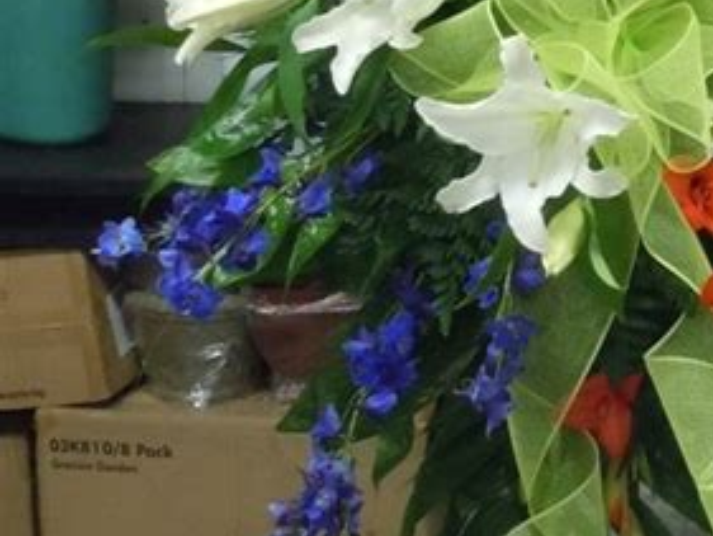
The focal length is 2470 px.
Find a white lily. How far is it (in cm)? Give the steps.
Pixel: (526, 146)
Edges: (419, 115), (625, 176)
Apparent size = √((625 − 419)² + (176 − 115)²) = 215 px
Physical size ≈ 15.6 cm
Distance = focal length × physical size / apparent size = 2470 × 15.6 / 215 = 179.2 cm
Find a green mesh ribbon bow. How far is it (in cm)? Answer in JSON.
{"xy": [671, 87], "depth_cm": 186.8}
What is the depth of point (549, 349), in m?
1.928
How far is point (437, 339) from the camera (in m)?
2.034
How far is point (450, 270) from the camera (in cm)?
198.2
